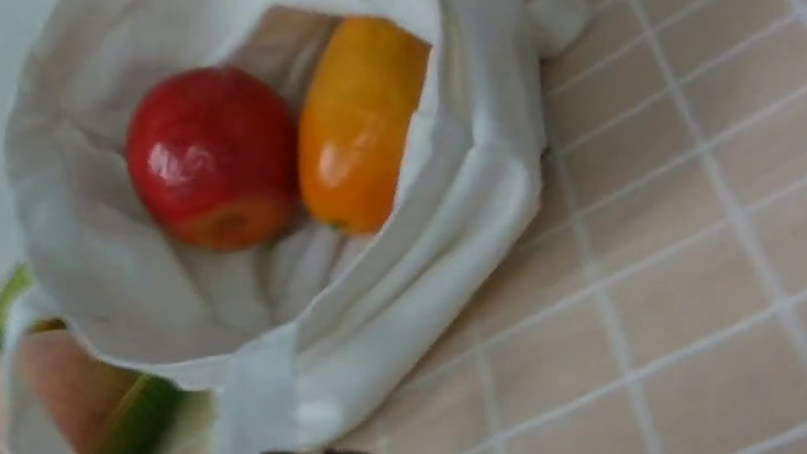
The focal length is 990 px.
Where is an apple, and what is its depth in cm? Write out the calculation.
Pixel: (212, 136)
Opposite edges: (211, 67), (211, 248)
Size in pixels = 248 - 67 = 181 px
True size: about 8.0 cm
Distance from the camera = focal length * true size / size in pixels = 990 * 8.0 / 181 = 43.8 cm
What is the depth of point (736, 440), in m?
0.269
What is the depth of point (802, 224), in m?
0.295
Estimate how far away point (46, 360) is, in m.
0.456
